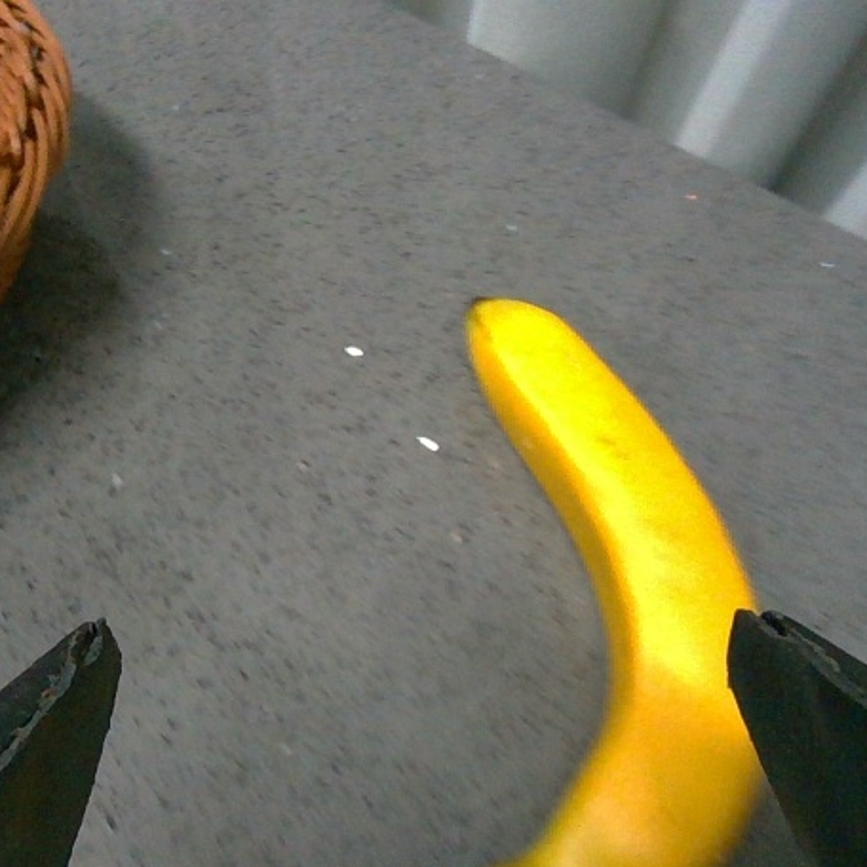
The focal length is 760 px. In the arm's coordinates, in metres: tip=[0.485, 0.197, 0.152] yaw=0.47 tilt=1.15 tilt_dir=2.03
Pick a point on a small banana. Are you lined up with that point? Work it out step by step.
Small banana: at (653, 816)
Going straight down, the gripper lands at: (351, 810)
Gap right in the picture ≈ 0.065 m
Gap up in the picture ≈ -0.006 m
Picture right, in the arm's axes = (cos(yaw), sin(yaw)) = (cos(0.47), sin(0.47)) = (0.892, 0.453)
Picture up, in the arm's axes = (-sin(yaw), cos(yaw)) = (-0.453, 0.892)
Move = gap right × picture right + gap up × picture up = 0.065 × (0.892, 0.453) + (-0.006) × (-0.453, 0.892) = (0.061, 0.024) m
Goal = tip + move = (0.485, 0.197) + (0.061, 0.024) = (0.546, 0.221) m
Length of the move = √(0.061² + 0.024²) = 0.066 m
Lined up (within 0.02 m)? 0.066 ≥ 0.02, so no
